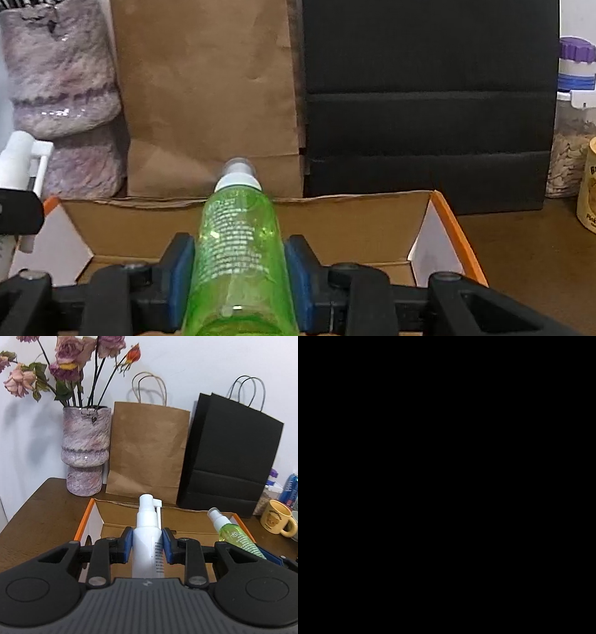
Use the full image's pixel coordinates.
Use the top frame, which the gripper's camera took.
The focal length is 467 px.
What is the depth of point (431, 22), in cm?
38.8
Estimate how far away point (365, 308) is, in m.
0.078
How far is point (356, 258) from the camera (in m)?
0.373
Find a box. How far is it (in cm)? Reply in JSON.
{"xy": [422, 219], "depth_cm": 35.3}
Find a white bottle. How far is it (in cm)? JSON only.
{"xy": [20, 156], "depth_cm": 20.5}
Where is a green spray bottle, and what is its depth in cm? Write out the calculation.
Pixel: (239, 245)
Endpoints: (192, 266), (286, 266)
Apparent size = 286 - 192 = 94 px
Real size ≈ 2.6 cm
Distance from the camera = focal length · real size / apparent size = 467 · 2.6 / 94 = 12.9 cm
